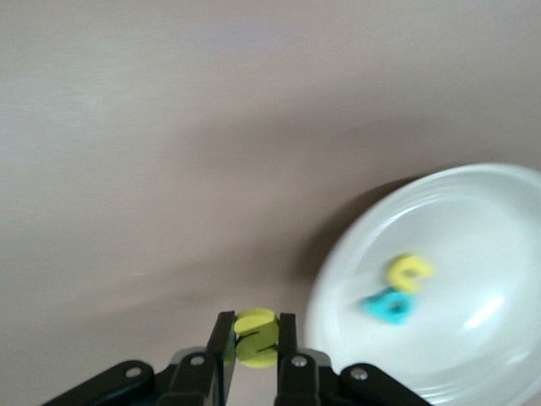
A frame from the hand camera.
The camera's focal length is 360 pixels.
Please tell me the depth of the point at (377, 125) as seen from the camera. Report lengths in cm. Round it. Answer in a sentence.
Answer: The distance between the lens and the point at (377, 125) is 22 centimetres.
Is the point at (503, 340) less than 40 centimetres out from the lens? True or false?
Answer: True
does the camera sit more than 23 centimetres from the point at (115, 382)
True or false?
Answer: False
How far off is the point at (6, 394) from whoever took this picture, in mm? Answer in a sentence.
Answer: From the viewpoint of this photo, the point at (6, 394) is 234 millimetres away.
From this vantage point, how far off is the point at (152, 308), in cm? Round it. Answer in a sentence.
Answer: From the viewpoint of this photo, the point at (152, 308) is 23 centimetres away.
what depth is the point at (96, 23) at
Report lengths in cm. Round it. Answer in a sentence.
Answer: Relative to the camera, the point at (96, 23) sits at a depth of 19 centimetres.
